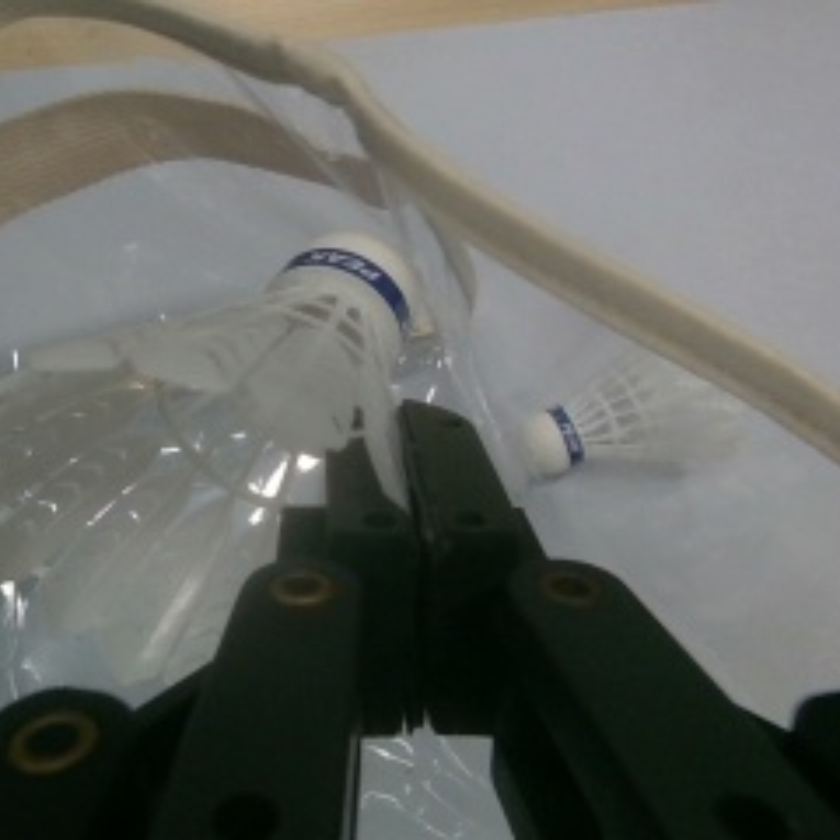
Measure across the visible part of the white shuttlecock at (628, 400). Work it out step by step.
Physical size ≈ 4.1 cm
Opposite edges: (624, 359), (635, 460)
Size in the image = √((635 - 624)² + (460 - 359)²) = 102 px
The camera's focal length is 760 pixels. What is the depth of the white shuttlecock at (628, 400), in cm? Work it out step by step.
Depth = focal length × physical size / size in the image = 760 × 4.1 / 102 = 30.5 cm
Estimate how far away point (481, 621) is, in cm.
8.0
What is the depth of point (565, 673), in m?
0.060
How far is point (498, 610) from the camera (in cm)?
7.3
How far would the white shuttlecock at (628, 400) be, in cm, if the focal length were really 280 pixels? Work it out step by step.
Depth = focal length × physical size / size in the image = 280 × 4.1 / 102 = 11.3 cm
